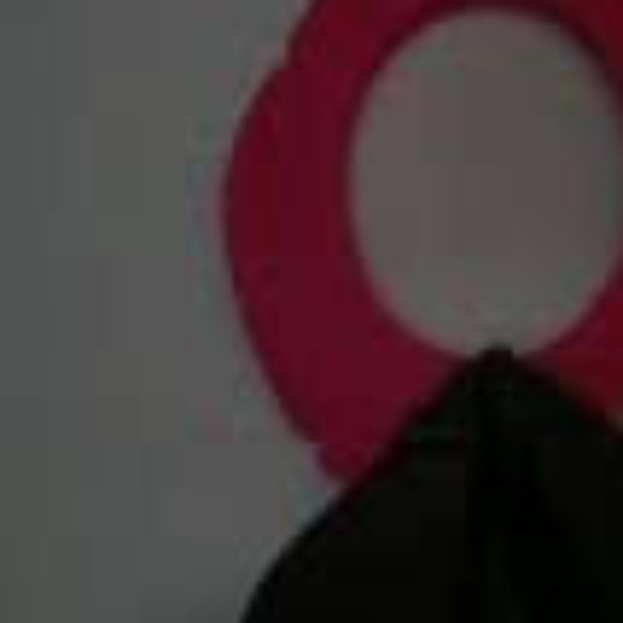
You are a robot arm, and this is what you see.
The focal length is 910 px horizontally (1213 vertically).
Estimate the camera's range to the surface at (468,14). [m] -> It's about 0.157 m away.
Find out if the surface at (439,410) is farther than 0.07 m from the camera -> Yes.
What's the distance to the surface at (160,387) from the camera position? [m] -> Depth: 0.154 m.
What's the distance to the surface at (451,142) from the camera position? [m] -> Estimated at 0.152 m.
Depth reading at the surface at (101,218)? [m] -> Depth: 0.163 m.
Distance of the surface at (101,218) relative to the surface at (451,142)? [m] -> Around 0.061 m, point to point.
